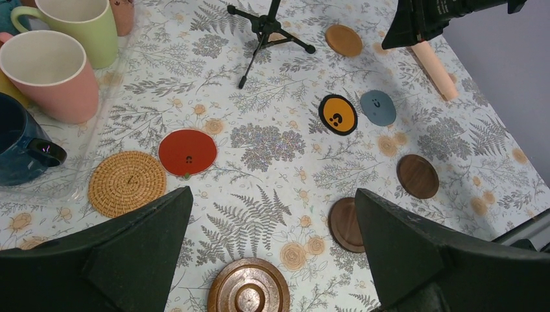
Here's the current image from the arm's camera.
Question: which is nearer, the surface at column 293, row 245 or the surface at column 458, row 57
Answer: The surface at column 293, row 245.

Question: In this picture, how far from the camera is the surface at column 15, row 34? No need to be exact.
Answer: 37 cm.

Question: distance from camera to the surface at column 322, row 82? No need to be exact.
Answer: 57 cm.

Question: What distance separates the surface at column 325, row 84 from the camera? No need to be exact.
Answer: 57 cm.

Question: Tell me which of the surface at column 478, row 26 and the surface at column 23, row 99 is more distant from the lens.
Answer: The surface at column 478, row 26.

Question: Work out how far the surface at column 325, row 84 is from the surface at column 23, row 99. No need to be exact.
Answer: 49 cm.

